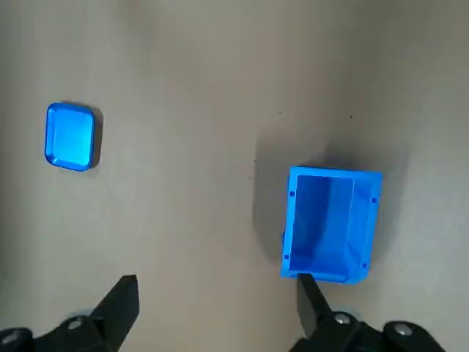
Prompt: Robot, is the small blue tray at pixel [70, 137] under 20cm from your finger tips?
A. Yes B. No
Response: B. No

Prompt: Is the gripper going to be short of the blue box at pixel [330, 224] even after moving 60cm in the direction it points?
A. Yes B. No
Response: B. No

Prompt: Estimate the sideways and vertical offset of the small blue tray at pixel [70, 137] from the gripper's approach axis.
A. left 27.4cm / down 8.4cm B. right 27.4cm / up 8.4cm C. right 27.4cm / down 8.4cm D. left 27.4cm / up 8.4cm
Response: D. left 27.4cm / up 8.4cm

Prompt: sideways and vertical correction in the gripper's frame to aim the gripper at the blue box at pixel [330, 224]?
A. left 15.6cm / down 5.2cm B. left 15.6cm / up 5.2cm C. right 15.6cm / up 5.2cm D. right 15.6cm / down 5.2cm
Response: D. right 15.6cm / down 5.2cm

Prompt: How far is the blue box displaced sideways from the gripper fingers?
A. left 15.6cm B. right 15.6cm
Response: B. right 15.6cm

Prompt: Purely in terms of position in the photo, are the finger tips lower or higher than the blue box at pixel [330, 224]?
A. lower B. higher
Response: A. lower

